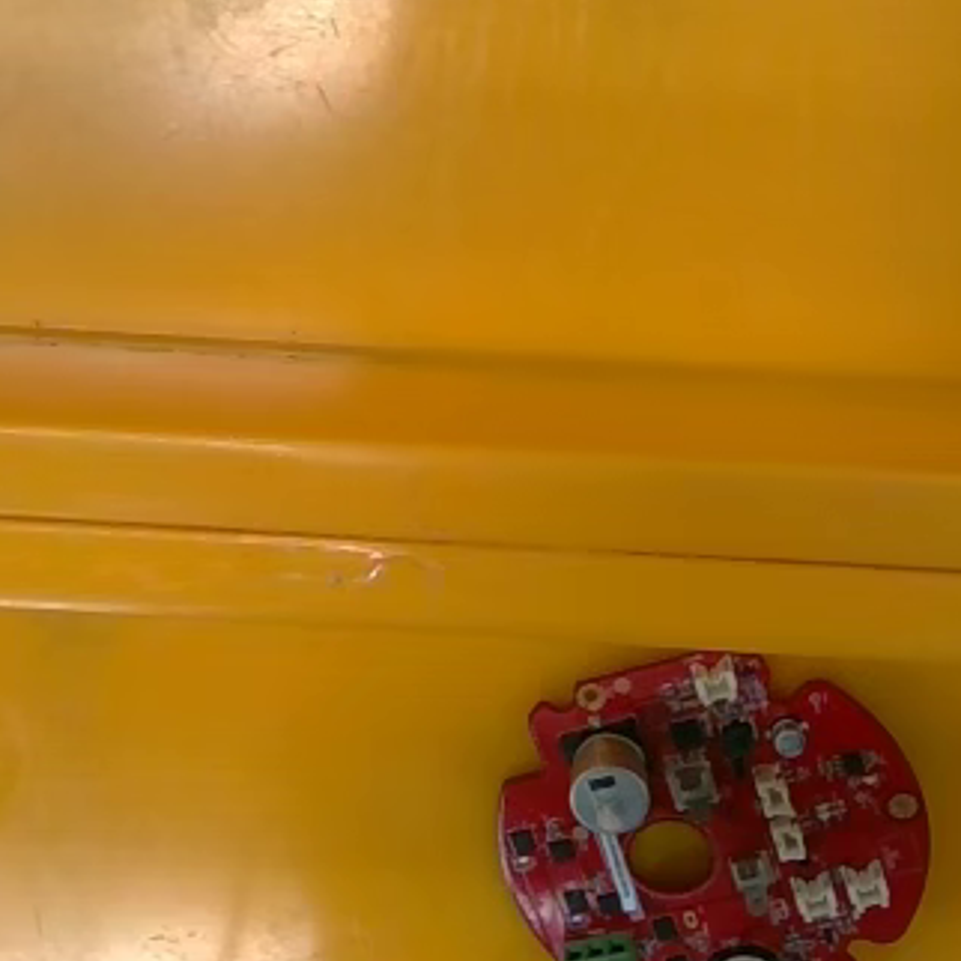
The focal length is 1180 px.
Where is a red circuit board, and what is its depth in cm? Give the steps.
Location: (816, 783)
Edges: (503, 853), (925, 817)
Apparent size = sqrt((925 - 503)^2 + (853 - 817)^2) = 424 px
Real size ≈ 9.0 cm
Distance = focal length * real size / apparent size = 1180 * 9.0 / 424 = 25.0 cm
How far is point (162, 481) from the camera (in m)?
0.178
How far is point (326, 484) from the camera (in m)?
0.178
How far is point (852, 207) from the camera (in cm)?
22.8
